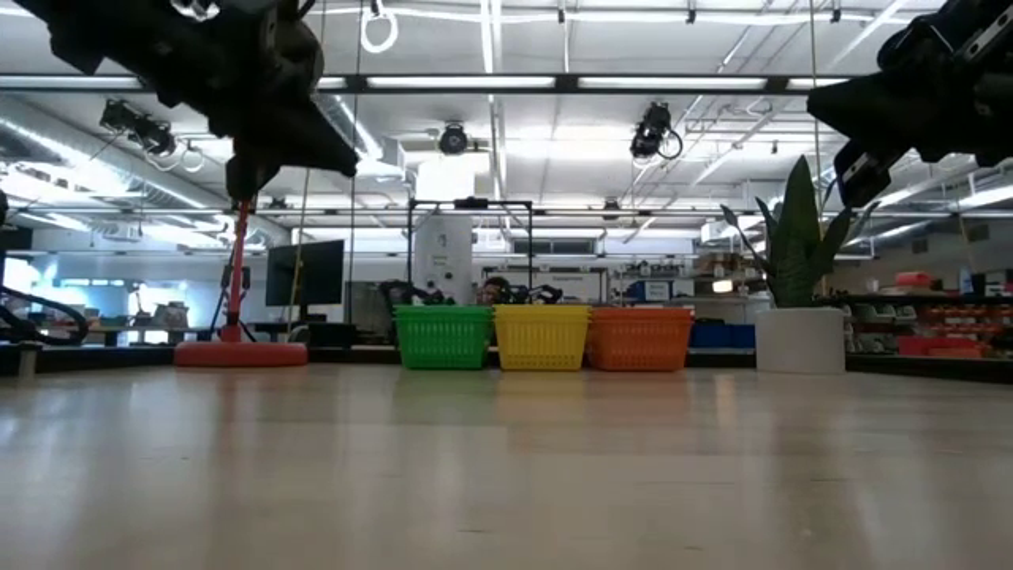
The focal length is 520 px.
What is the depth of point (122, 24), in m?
0.356
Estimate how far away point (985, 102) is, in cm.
34.7
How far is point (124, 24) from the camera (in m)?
0.356
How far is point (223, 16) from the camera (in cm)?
31.0
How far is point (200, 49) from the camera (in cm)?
36.3
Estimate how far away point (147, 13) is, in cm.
35.9
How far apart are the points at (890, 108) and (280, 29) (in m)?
0.451
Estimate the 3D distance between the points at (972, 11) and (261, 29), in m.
0.460
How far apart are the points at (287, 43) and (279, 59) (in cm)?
4.1
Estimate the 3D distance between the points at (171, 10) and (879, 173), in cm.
56.0
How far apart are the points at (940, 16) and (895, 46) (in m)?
0.034
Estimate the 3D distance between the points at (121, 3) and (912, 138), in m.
0.575
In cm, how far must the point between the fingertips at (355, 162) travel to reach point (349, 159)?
1.0
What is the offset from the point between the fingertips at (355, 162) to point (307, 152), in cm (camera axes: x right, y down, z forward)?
-3.4, -0.6, -0.7
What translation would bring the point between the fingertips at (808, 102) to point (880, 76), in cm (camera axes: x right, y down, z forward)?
4.3, -1.3, -1.5
